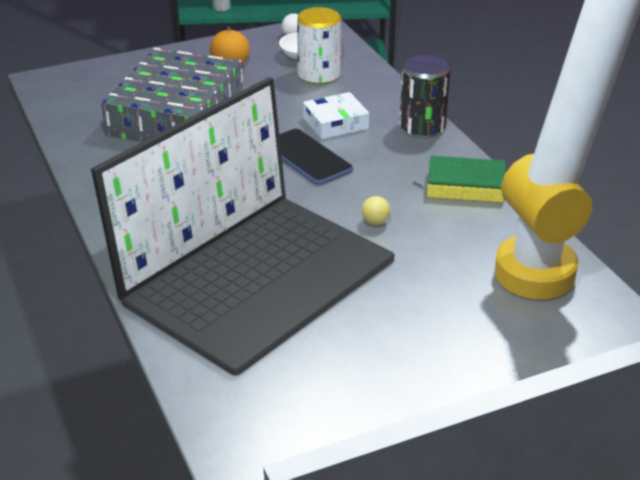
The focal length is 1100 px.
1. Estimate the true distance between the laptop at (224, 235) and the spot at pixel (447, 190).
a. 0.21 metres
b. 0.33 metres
b
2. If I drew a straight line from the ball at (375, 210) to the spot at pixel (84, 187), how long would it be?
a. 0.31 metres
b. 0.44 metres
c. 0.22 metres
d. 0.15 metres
b
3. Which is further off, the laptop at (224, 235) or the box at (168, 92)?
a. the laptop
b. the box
b
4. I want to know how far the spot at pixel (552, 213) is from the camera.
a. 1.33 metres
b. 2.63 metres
a
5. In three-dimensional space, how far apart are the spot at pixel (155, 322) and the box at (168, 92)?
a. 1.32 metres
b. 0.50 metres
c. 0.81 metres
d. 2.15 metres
b
